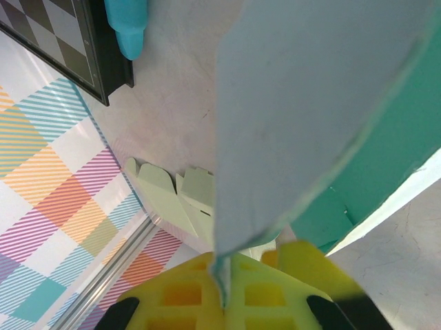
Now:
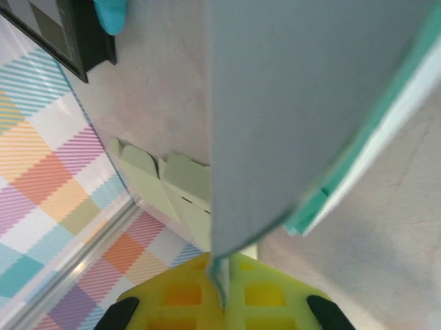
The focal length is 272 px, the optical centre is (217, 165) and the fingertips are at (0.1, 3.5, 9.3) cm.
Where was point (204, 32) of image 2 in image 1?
[218, 51]
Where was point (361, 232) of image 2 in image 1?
[383, 233]
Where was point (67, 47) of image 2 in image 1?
[90, 75]
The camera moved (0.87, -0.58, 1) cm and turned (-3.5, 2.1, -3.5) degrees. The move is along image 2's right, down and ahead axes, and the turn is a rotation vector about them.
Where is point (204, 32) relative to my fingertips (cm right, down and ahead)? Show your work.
In image 1: (218, 51)
Lens distortion: small
Without the rotation = (218, 51) rotated by (3.5, -2.1, 3.5) degrees = (216, 31)
Disparity in x = 216 - 204 = 12 px
Pixels from centre = 216 - 217 = -1 px
Depth = (focal length · move right - pixels from centre · move ahead) / disparity = (272 · 0.87 - (-1) · 1) / 12 = (236.64 - (-1)) / 12 = 237.64 / 12 = 19.8 cm
Right of the camera = (x - centre x) · depth / focal length = (204 - 217) · 19.8 / 272 = -0.9 cm
Down from the camera = (y - centre y) · depth / focal length = (32 - 165) · 19.8 / 272 = -9.7 cm
From the fingertips = (right, down, depth) - fingertips = (-0.9, -9.7, 19.8) - (0.1, 3.5, 9.3) = (-1.0, -13.2, 10.5) cm
If I closed now, would that point be between the fingertips? no
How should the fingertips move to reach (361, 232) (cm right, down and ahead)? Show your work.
In image 1: (383, 233)
Lens distortion: small
Without the rotation = (383, 233) rotated by (3.5, -2.1, 3.5) degrees = (364, 224)
Disparity in y = 224 - 232 = -8 px, too small to triangulate
Depth ≈ 25.6 cm
Right of the camera ≈ 13.7 cm
Down from the camera ≈ 6.4 cm
From the fingertips = (right, down, depth) - fingertips = (13.7, 6.4, 25.6) - (0.1, 3.5, 9.3) = (13.6, 2.9, 16.3) cm
If I closed now, would that point be between the fingertips? no
